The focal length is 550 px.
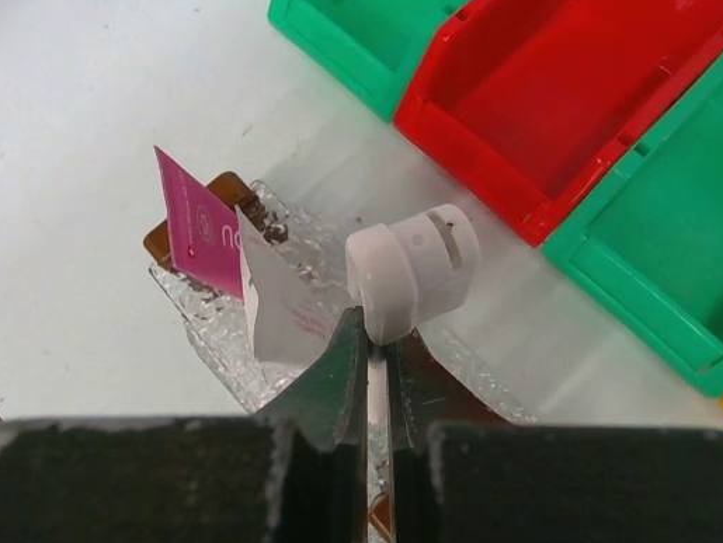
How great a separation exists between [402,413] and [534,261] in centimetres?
28.0

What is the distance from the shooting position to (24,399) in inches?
13.70

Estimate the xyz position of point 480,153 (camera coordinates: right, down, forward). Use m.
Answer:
(0.071, -0.070, 0.324)

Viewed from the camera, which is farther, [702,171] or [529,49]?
[529,49]

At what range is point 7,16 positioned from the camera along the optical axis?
0.443 m

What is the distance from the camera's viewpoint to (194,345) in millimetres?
345

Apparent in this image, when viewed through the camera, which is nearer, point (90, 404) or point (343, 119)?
point (90, 404)

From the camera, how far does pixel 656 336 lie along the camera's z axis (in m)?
0.295

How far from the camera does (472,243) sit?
11.9 centimetres

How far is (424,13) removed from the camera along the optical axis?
40.4 cm

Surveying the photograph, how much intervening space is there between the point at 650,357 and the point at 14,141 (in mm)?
458

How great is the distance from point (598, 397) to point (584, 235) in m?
0.096

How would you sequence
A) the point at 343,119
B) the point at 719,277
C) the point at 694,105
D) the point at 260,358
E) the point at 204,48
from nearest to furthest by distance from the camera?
the point at 260,358 < the point at 694,105 < the point at 719,277 < the point at 343,119 < the point at 204,48

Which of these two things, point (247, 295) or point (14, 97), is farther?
point (14, 97)

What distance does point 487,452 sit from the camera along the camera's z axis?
0.033 meters

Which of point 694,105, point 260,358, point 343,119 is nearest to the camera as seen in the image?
point 260,358

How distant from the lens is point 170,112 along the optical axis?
400 mm

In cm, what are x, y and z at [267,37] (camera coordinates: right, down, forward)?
(-7.1, -17.7, 41.2)

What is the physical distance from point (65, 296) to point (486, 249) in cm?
27.6

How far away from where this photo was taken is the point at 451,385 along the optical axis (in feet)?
0.306

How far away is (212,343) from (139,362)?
0.169ft

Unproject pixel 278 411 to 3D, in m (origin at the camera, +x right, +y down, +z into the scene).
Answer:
(-0.012, 0.021, 0.083)

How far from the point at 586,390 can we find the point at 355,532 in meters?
0.288
